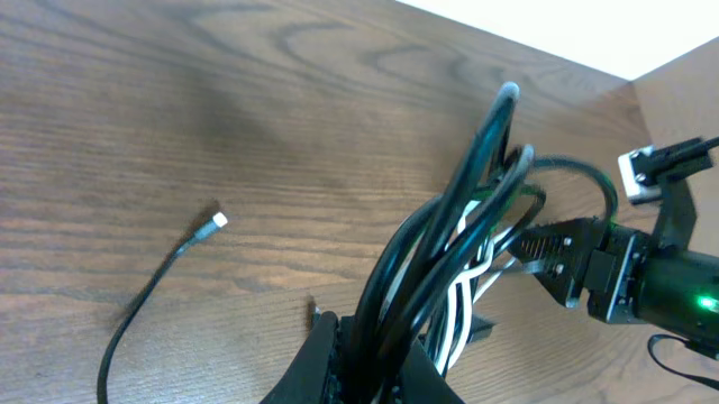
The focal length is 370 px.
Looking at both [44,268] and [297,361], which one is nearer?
[297,361]

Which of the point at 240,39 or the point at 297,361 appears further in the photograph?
the point at 240,39

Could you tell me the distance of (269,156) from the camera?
1.094 feet

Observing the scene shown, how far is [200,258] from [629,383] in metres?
0.595

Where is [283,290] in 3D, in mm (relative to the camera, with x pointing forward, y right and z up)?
(308, -66, -74)

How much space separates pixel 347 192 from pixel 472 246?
0.963 ft

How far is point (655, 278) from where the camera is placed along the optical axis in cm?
23.3

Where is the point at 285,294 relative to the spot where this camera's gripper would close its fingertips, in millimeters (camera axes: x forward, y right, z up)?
(213, -64, -44)

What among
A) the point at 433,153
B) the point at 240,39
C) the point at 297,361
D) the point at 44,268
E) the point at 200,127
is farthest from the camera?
the point at 433,153

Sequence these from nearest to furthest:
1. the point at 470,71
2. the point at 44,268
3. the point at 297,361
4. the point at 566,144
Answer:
the point at 297,361 < the point at 44,268 < the point at 470,71 < the point at 566,144

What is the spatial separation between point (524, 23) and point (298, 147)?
44.9 cm

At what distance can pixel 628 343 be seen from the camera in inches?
21.10

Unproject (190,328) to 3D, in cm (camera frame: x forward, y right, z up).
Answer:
(26.8, -12.7, -9.3)

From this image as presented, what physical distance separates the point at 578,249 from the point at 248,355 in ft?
0.839

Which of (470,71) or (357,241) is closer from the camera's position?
(357,241)

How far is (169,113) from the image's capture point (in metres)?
0.299

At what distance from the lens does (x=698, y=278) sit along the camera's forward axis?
0.218 metres

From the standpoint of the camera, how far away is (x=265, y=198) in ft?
1.055

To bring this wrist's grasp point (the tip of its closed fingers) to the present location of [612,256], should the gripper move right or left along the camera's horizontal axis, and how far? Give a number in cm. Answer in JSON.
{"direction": "right", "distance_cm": 16.5}

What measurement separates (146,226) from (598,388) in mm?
564

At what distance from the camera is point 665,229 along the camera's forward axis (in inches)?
9.62

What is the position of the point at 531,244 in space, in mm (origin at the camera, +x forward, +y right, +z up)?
(291, 136, -33)

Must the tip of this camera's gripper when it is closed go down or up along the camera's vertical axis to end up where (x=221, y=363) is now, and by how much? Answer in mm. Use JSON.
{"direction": "down", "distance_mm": 87}

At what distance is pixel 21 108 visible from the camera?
252 mm

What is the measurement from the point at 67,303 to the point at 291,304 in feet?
0.501

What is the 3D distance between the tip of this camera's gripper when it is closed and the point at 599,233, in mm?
224

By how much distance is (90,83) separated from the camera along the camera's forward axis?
10.88 inches
